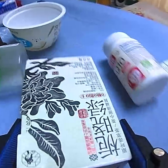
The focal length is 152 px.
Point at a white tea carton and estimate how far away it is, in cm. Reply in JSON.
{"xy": [67, 114], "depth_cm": 10.8}
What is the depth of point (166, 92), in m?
0.168
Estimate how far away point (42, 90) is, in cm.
12.5
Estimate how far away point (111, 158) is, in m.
0.083
